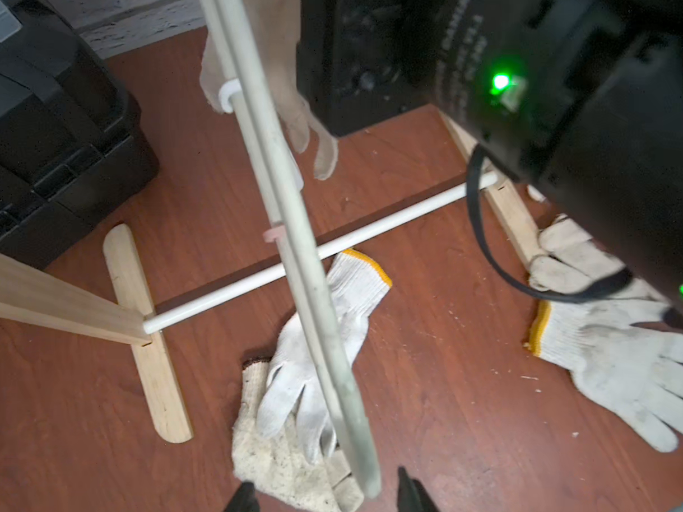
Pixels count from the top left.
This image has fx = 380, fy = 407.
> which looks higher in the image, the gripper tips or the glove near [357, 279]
The glove near [357, 279]
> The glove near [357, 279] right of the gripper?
Yes
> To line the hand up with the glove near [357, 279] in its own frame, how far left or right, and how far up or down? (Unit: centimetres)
2.7 centimeters to the right, then 9.7 centimeters down
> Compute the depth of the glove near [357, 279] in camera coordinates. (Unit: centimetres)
Roughly 41.1 centimeters
